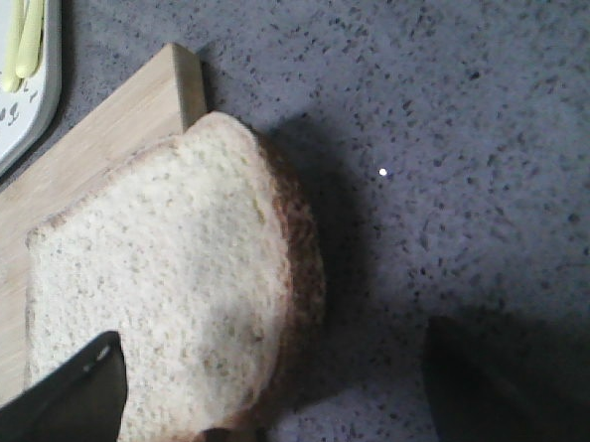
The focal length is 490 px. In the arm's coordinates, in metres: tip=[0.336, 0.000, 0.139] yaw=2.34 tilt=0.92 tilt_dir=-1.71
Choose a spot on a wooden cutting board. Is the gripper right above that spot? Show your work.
Wooden cutting board: pixel (160, 101)
Spot straight below the gripper: (299, 361)
Gap right in the picture ≈ -0.077 m
Gap up in the picture ≈ 0.110 m
Picture right, in the arm's axes = (cos(yaw), sin(yaw)) = (cos(2.34), sin(2.34)) = (-0.696, 0.718)
Picture up, in the arm's axes = (-sin(yaw), cos(yaw)) = (-0.718, -0.696)
Move = gap right × picture right + gap up × picture up = -0.077 × (-0.696, 0.718) + 0.110 × (-0.718, -0.696) = (-0.025, -0.132) m
New position = tip + move = (0.336, 0.000) + (-0.025, -0.132) = (0.311, -0.132) m
Distance to move = √((-0.025)² + (-0.132)²) = 0.134 m
Lined up (within 0.02 m)? 0.134 ≥ 0.02, so no
